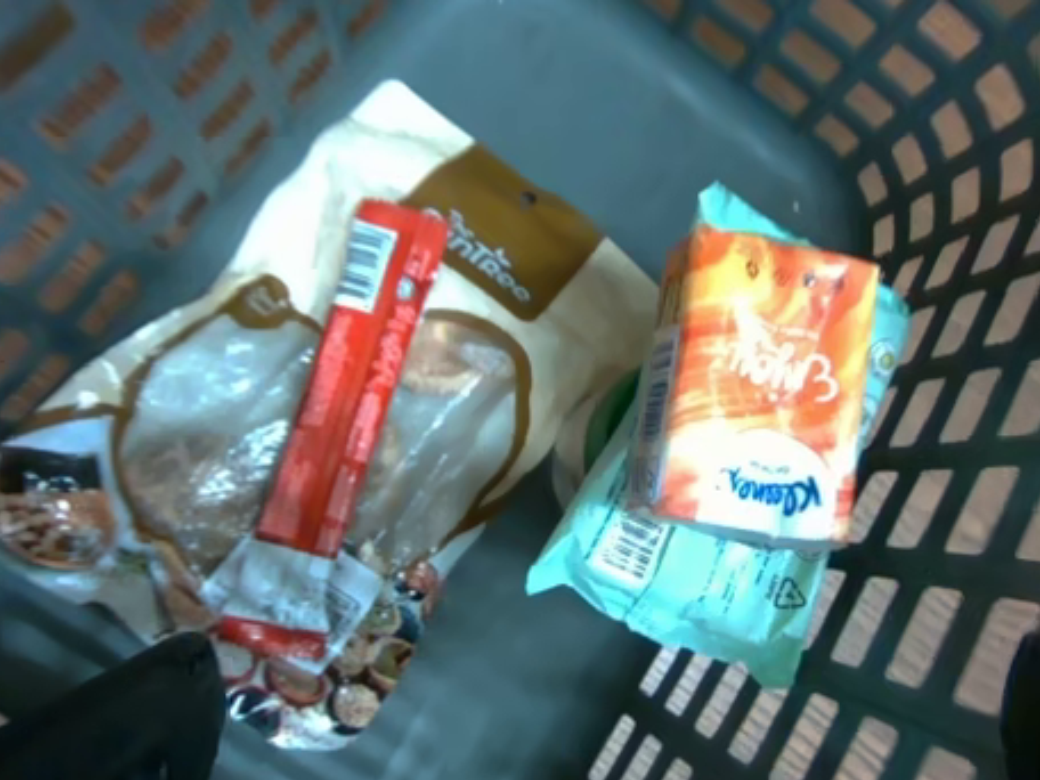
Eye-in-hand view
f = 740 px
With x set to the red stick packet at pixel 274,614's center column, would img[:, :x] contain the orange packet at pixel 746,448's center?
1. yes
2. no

2

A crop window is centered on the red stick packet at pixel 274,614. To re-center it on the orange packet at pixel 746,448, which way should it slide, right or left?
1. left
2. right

2

